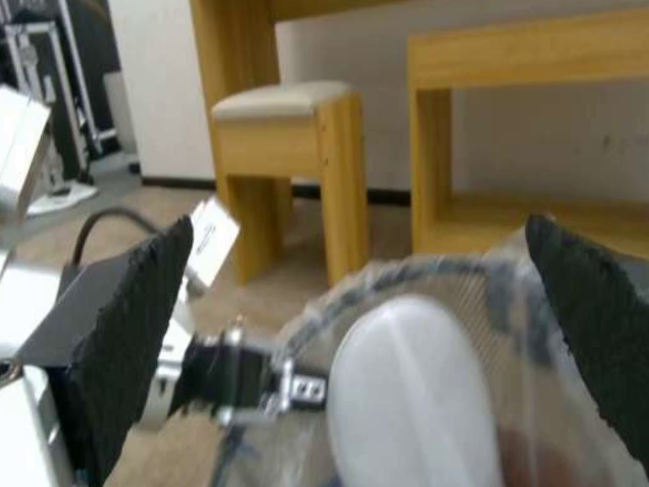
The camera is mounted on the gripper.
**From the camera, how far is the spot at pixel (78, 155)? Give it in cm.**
238.3 cm

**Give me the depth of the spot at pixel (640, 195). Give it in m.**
1.178 m

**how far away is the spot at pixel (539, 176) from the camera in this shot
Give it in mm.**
1298 mm

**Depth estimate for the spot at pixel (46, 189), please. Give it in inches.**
91.0 in

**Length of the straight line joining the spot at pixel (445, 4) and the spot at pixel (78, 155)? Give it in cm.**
212.2 cm

